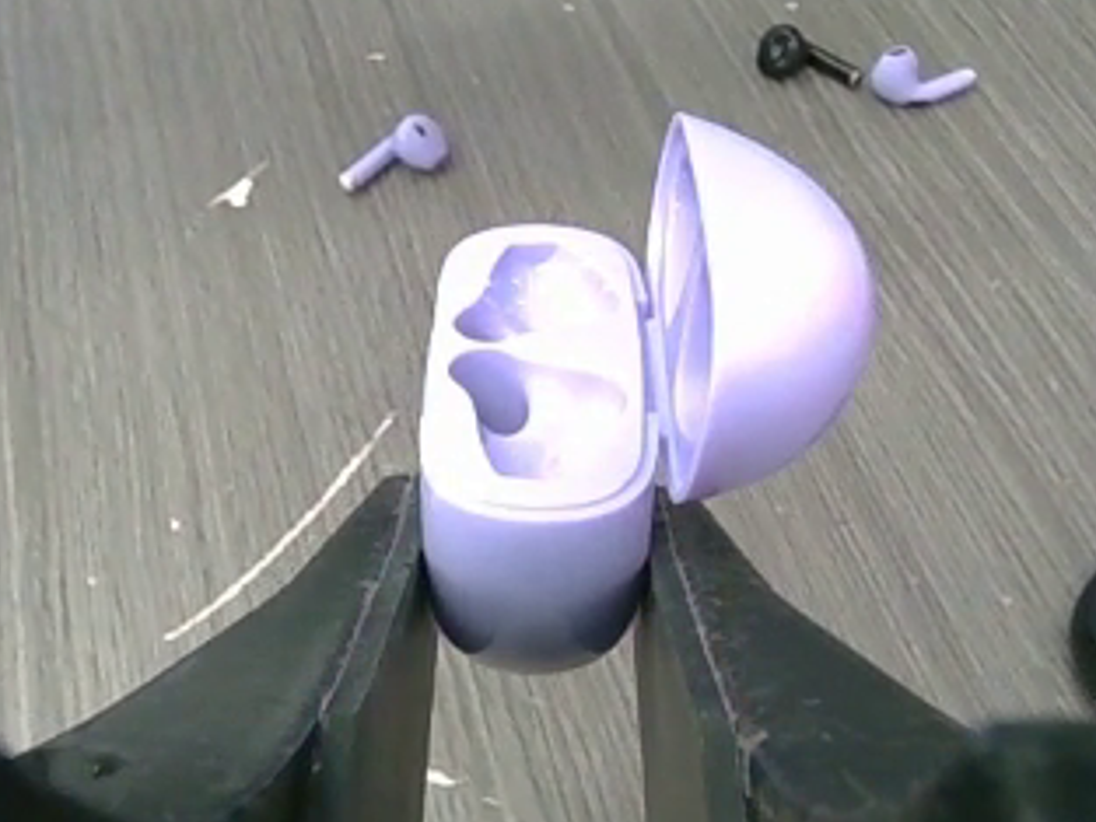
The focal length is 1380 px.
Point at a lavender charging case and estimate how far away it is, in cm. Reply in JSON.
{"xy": [593, 376], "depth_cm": 12.5}
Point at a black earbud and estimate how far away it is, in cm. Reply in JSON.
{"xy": [779, 54], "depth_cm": 42.4}
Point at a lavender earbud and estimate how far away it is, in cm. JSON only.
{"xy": [421, 148], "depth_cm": 40.1}
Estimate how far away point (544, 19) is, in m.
0.450
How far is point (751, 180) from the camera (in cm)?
11.9
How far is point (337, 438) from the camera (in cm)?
34.8
